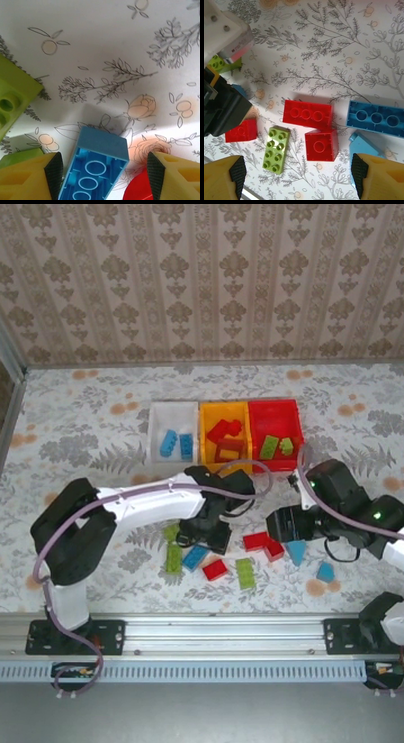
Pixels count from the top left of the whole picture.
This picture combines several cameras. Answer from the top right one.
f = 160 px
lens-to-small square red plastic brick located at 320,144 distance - 18.7 centimeters
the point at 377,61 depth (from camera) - 20.8 centimeters
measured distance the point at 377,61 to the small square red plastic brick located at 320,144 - 12.5 centimeters
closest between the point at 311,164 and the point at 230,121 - the point at 230,121
